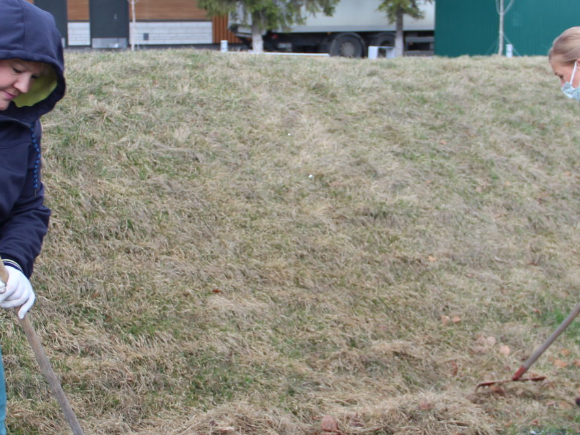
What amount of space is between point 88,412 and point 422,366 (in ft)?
6.68

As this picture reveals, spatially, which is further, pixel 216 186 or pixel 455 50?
pixel 455 50

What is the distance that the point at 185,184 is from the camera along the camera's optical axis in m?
7.28

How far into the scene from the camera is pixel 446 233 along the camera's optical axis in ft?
24.8

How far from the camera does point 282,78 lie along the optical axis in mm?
10161

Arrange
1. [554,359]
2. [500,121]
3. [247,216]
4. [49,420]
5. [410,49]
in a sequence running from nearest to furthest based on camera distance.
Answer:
1. [49,420]
2. [554,359]
3. [247,216]
4. [500,121]
5. [410,49]

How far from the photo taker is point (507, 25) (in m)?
17.7

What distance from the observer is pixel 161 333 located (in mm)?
5445

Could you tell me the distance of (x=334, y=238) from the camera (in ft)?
23.1

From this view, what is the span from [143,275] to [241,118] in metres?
2.97

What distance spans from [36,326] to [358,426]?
2.01 m

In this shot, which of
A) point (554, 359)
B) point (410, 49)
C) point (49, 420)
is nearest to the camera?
point (49, 420)

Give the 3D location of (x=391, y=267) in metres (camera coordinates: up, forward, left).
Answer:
(-0.38, 6.82, -0.76)

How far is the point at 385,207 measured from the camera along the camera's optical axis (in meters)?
7.67

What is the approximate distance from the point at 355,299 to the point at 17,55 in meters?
4.02

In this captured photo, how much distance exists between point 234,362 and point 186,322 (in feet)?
1.57

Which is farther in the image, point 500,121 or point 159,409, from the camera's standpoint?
point 500,121

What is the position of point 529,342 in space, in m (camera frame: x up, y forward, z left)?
(-0.83, 6.03, -1.59)

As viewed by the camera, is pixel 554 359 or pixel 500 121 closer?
pixel 554 359

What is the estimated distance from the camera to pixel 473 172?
351 inches

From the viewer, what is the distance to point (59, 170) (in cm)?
697

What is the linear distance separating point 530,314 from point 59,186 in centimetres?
353

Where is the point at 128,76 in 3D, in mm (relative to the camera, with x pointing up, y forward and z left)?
(1353, 8968, 1553)
